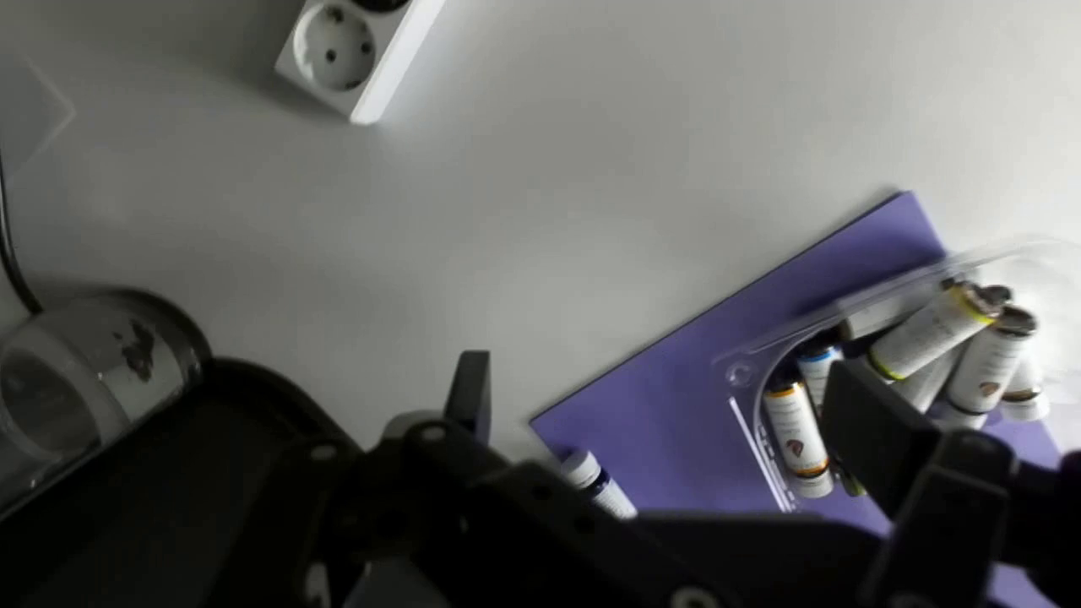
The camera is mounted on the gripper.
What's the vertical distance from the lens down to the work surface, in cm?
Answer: 35.5
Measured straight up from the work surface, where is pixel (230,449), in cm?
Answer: 1.6
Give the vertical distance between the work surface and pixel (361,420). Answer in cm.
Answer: 0.0
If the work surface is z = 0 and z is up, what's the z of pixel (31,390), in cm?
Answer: 8.8
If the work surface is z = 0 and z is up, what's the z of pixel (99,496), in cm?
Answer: 4.6
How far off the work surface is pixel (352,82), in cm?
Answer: 2.8
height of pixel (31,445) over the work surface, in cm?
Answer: 9.6
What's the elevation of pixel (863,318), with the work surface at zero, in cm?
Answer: 2.5
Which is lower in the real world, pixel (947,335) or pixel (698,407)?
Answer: pixel (698,407)
